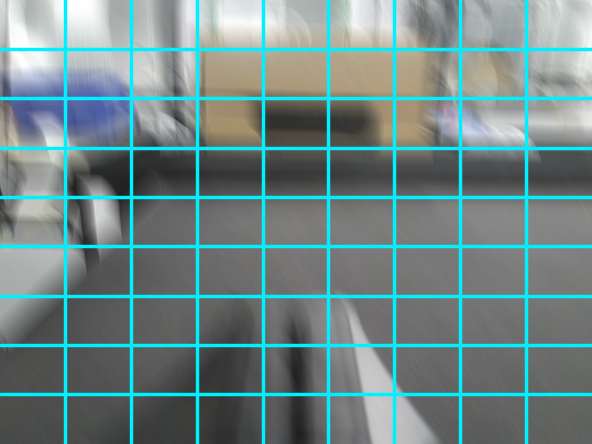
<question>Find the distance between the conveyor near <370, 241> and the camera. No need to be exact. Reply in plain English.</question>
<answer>Roughly 63 cm.</answer>
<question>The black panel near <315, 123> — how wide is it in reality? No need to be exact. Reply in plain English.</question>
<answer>I'd put it at 7 cm.</answer>
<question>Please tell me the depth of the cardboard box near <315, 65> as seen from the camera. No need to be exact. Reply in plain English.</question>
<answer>Estimated at 86 cm.</answer>
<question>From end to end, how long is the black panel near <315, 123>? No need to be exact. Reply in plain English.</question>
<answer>About 24 cm, I think.</answer>
